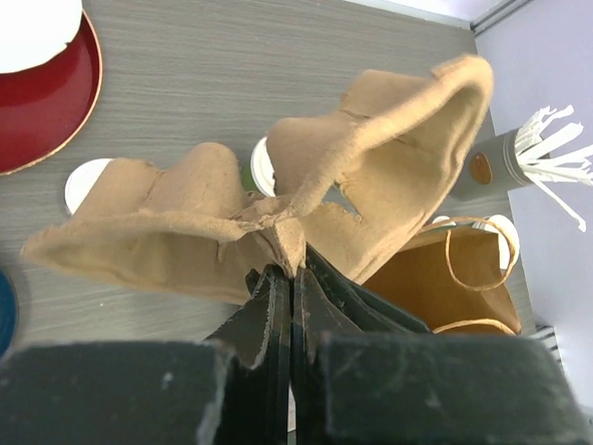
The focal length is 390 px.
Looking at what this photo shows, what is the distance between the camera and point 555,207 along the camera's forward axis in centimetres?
83.5

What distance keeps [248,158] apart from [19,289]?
328 mm

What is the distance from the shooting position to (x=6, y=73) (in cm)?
45.3

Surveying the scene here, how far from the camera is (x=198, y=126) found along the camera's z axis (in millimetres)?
559

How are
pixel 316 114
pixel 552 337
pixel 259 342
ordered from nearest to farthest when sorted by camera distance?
pixel 259 342 → pixel 316 114 → pixel 552 337

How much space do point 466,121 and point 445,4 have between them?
0.86 metres

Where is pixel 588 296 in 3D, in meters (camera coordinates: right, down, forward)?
(0.607, 0.153, 0.805)

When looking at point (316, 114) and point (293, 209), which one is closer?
point (293, 209)

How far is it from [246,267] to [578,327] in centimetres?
93.2

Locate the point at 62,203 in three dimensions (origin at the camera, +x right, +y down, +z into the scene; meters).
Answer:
(-0.277, -0.022, 0.463)

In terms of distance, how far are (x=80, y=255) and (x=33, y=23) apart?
1.457 feet

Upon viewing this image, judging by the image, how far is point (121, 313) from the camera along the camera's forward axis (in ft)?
1.55

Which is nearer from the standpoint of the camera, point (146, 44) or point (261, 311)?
point (261, 311)

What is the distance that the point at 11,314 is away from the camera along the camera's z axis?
15.68 inches

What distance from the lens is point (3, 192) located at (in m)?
0.44

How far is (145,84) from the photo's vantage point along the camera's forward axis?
53.2 centimetres

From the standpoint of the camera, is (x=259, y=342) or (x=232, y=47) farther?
(x=232, y=47)

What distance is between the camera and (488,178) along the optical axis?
2.298 ft

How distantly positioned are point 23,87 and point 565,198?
3.158 feet

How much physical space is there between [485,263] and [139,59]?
0.51 m

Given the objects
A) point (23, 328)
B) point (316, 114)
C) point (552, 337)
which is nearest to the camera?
point (23, 328)

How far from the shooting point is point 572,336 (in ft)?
2.76

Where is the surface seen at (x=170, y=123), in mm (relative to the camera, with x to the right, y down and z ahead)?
(-173, -136, 540)
